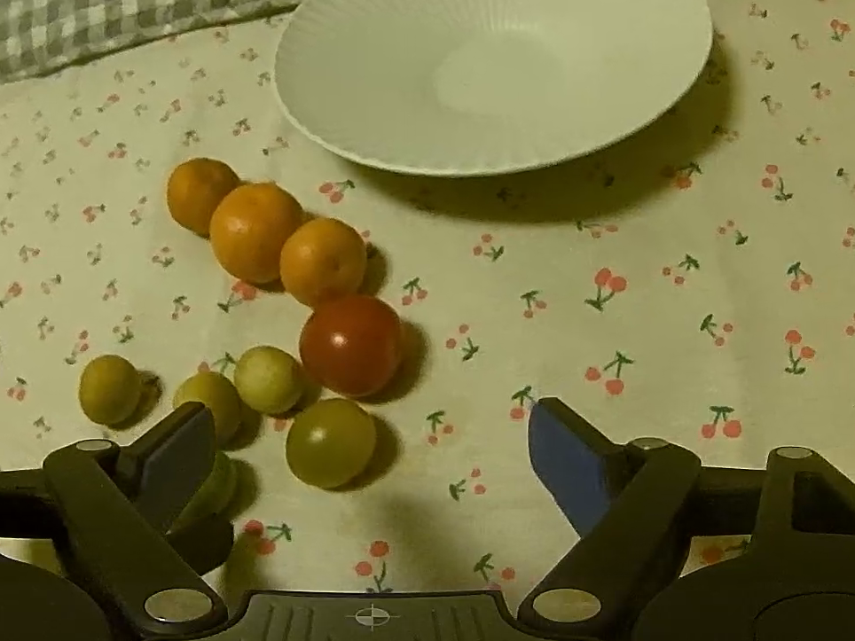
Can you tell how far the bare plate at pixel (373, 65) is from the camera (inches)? 13.1 inches
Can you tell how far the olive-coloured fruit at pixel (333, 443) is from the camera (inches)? 8.3 inches
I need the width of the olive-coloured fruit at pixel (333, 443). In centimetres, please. 3.0 centimetres
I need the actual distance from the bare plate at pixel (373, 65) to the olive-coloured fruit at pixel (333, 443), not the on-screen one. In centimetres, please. 20.3 centimetres
